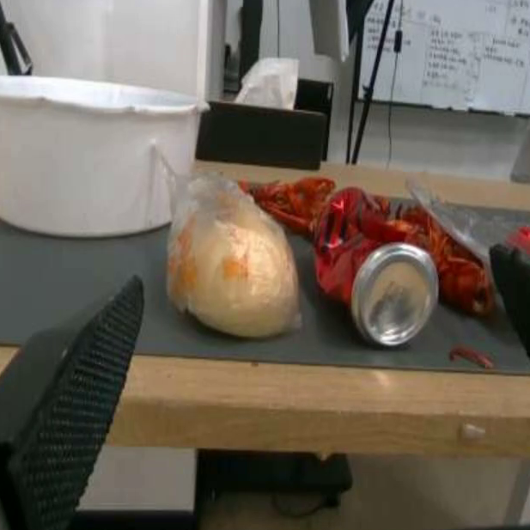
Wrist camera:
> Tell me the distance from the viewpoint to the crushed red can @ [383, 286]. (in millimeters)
242 mm
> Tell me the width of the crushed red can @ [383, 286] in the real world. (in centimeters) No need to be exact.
5 cm
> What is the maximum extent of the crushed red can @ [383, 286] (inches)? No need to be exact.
4 in
